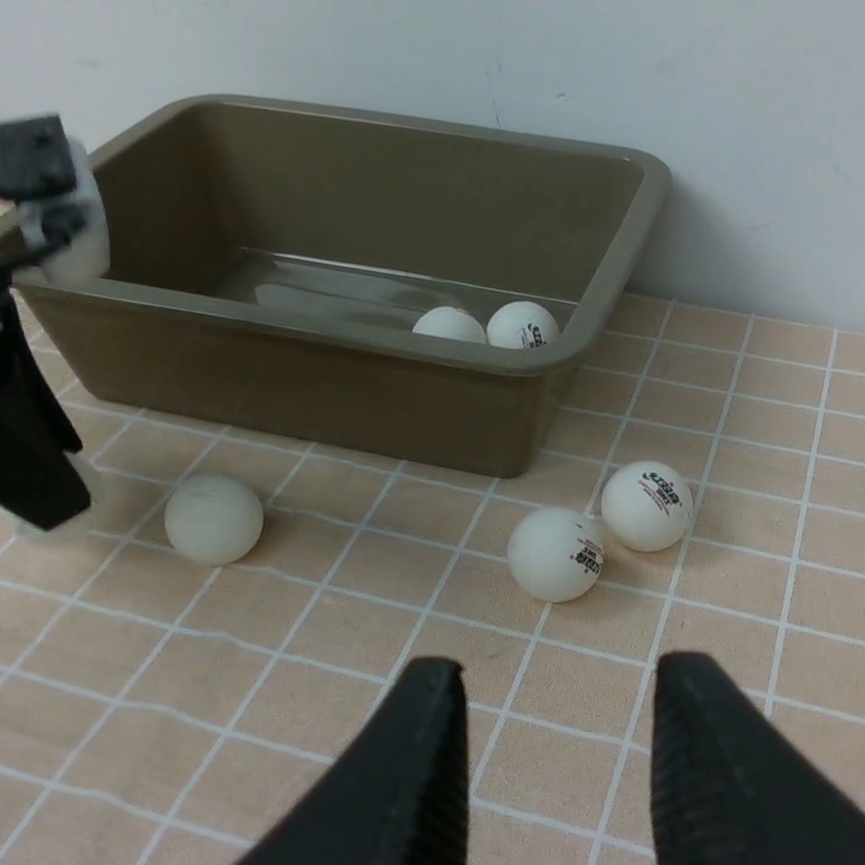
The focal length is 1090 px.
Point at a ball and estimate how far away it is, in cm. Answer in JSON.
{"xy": [555, 554], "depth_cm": 44.3}
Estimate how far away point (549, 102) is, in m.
0.623
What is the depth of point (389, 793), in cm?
8.6
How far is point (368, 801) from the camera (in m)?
0.085
